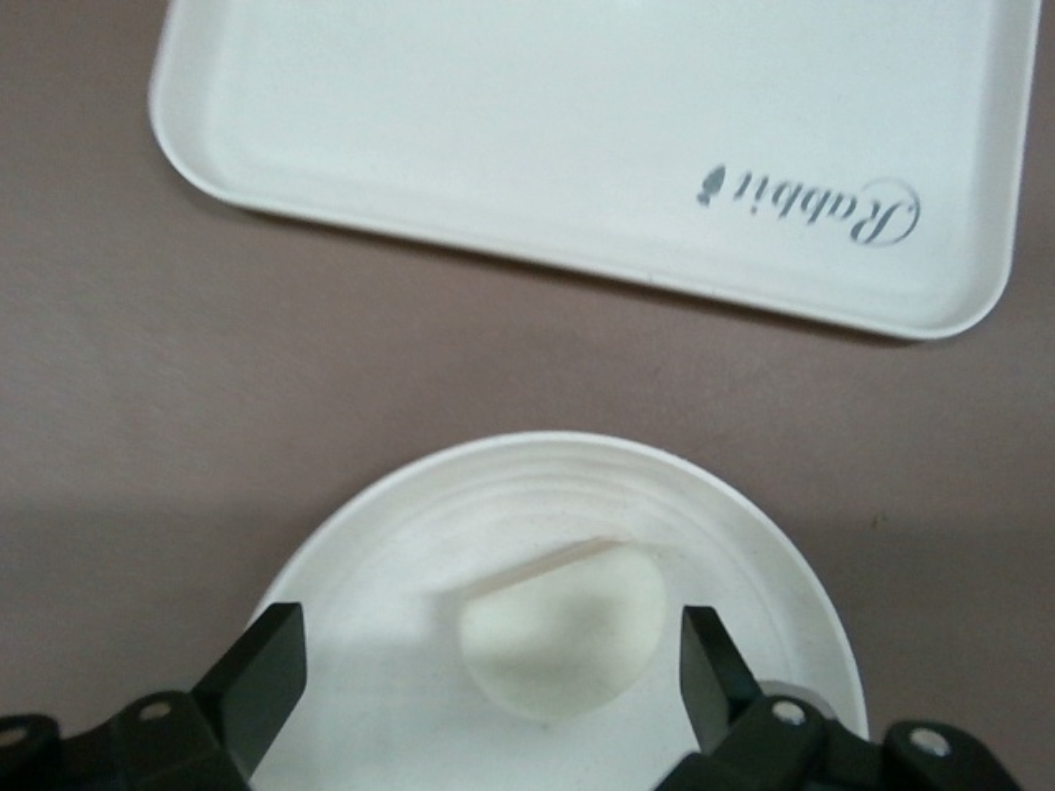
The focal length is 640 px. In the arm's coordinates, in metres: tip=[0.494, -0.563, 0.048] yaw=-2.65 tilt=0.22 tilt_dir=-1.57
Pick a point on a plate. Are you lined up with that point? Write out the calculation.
Plate: at (365, 579)
Where the gripper would land: (489, 623)
Offset right in the image ~ -0.039 m
Offset up in the image ~ 0.010 m
Image right, in the arm's axes = (cos(yaw), sin(yaw)) = (cos(-2.65), sin(-2.65)) = (-0.882, -0.472)
Image up, in the arm's axes = (-sin(yaw), cos(yaw)) = (0.472, -0.882)
Move = offset right * image right + offset up * image up = -0.039 * (-0.882, -0.472) + 0.010 * (0.472, -0.882) = (0.039, 0.010) m
New position = tip + move = (0.494, -0.563) + (0.039, 0.010) = (0.533, -0.553) m
Length of the move = sqrt(0.039**2 + 0.010**2) = 0.040 m
Lined up (within 0.02 m)? 0.040 >= 0.02, so no
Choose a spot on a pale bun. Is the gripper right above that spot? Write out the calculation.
Pale bun: at (561, 636)
Where the gripper would land: (489, 623)
Offset right in the image ~ 0.021 m
Offset up in the image ~ -0.006 m
Image right, in the arm's axes = (cos(yaw), sin(yaw)) = (cos(-2.65), sin(-2.65)) = (-0.882, -0.472)
Image up, in the arm's axes = (-sin(yaw), cos(yaw)) = (0.472, -0.882)
Move = offset right * image right + offset up * image up = 0.021 * (-0.882, -0.472) + (-0.006) * (0.472, -0.882) = (-0.021, -0.005) m
New position = tip + move = (0.494, -0.563) + (-0.021, -0.005) = (0.473, -0.568) m
Length of the move = sqrt((-0.021)**2 + (-0.005)**2) = 0.022 m
Lined up (within 0.02 m)? 0.022 >= 0.02, so no
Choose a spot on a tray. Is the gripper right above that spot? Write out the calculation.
Tray: at (497, 134)
Where the gripper would land: (489, 623)
Offset right in the image ~ 0.006 m
Offset up in the image ~ 0.164 m
Image right, in the arm's axes = (cos(yaw), sin(yaw)) = (cos(-2.65), sin(-2.65)) = (-0.882, -0.472)
Image up, in the arm's axes = (-sin(yaw), cos(yaw)) = (0.472, -0.882)
Move = offset right * image right + offset up * image up = 0.006 * (-0.882, -0.472) + 0.164 * (0.472, -0.882) = (0.072, -0.147) m
New position = tip + move = (0.494, -0.563) + (0.072, -0.147) = (0.566, -0.710) m
Length of the move = sqrt(0.072**2 + (-0.147)**2) = 0.164 m
Lined up (within 0.02 m)? 0.164 >= 0.02, so no
